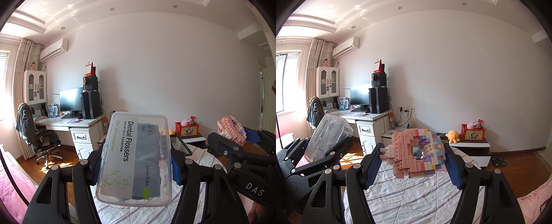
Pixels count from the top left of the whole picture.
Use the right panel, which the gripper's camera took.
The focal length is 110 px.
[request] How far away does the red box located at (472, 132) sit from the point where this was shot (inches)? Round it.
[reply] 49 in
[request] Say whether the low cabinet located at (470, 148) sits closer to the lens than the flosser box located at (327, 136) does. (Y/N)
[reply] N
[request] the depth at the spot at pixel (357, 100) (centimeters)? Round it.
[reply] 171 cm
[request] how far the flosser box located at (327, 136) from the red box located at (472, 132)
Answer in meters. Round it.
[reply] 1.48 m
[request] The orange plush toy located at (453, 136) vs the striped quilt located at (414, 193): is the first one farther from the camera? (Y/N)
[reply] Y
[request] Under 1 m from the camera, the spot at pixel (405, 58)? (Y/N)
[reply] N
